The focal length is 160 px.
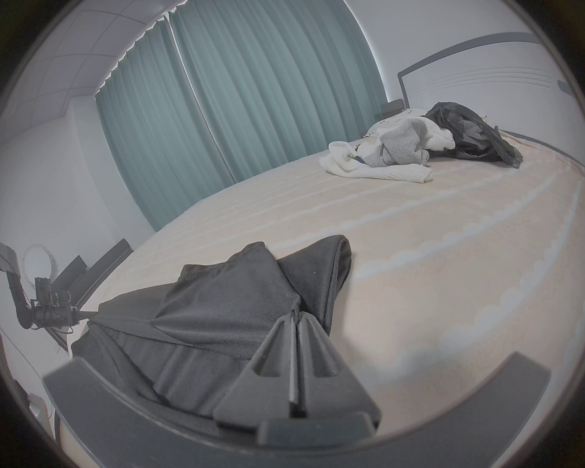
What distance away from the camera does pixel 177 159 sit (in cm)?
139.6

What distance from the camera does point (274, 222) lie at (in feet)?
0.92

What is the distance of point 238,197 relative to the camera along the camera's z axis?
0.65m

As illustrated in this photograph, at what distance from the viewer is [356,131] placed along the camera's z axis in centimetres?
130.8

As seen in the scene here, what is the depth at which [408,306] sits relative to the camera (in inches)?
3.40

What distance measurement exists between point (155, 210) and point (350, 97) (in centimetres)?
265.4

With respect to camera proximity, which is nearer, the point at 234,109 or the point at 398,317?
the point at 398,317

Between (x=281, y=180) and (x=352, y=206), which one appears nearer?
(x=352, y=206)

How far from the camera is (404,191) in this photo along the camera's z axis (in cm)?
20.7

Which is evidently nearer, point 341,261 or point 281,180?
point 341,261

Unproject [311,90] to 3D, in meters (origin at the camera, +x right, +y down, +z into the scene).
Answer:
(0.173, -1.284, 1.105)

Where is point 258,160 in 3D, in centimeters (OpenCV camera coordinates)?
(-33.5, -72.4, 144.1)

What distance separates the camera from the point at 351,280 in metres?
0.12

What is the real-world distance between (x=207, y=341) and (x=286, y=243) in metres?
0.14

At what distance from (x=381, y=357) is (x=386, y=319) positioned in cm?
2.5

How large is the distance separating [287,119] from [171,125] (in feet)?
4.00

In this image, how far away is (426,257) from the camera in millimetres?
109

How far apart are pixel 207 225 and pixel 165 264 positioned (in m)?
0.17

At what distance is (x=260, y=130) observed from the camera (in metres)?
1.30

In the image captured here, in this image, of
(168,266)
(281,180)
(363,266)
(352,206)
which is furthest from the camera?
(281,180)

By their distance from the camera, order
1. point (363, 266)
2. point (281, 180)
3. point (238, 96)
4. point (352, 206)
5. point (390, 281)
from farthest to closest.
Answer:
point (238, 96) > point (281, 180) > point (352, 206) > point (363, 266) > point (390, 281)

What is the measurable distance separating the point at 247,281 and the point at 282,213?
178 mm

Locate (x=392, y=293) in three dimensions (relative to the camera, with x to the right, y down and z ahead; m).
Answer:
(0.073, 0.043, 0.100)
